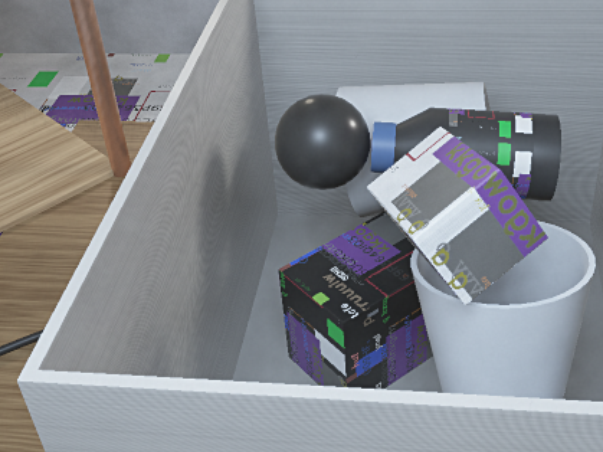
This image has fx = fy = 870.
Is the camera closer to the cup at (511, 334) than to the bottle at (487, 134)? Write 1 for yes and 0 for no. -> 1
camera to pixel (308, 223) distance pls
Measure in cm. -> Around 70.3 cm.
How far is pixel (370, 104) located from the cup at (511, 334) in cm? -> Around 19.7 cm.
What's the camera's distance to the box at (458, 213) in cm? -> Around 37.7 cm.
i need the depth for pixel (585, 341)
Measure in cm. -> Around 58.0 cm.
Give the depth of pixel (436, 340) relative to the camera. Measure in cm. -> Around 43.9 cm.
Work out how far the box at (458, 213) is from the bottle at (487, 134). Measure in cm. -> Around 11.9 cm.
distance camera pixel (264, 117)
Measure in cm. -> Around 64.9 cm.
